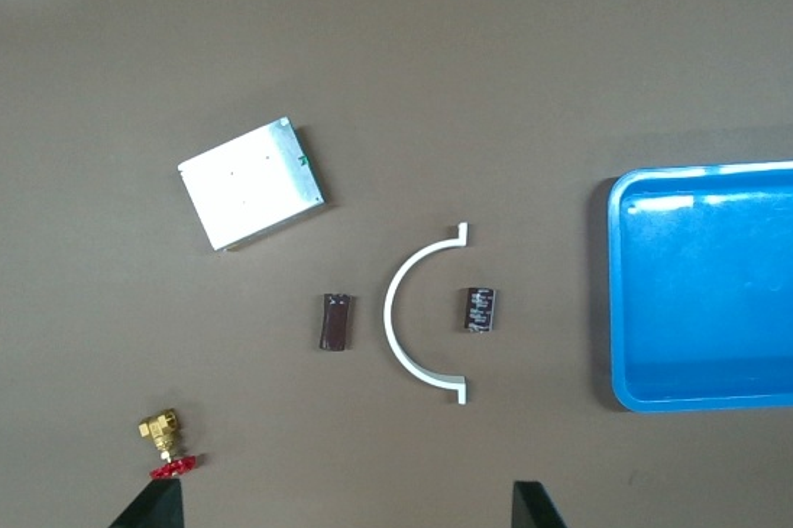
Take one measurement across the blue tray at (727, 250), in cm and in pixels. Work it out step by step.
Physical size ≈ 25.9 cm
Opposite edges: (723, 165), (729, 406)
Size in pixels = √((729 - 723)² + (406 - 165)²) = 241 px
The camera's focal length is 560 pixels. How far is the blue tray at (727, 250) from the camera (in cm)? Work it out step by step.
Depth = focal length × physical size / size in pixels = 560 × 25.9 / 241 = 60.2 cm
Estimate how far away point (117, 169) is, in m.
0.64
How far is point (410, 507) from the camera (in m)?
0.66
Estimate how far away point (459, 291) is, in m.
0.64
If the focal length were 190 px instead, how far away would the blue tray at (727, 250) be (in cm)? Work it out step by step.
Depth = focal length × physical size / size in pixels = 190 × 25.9 / 241 = 20.4 cm
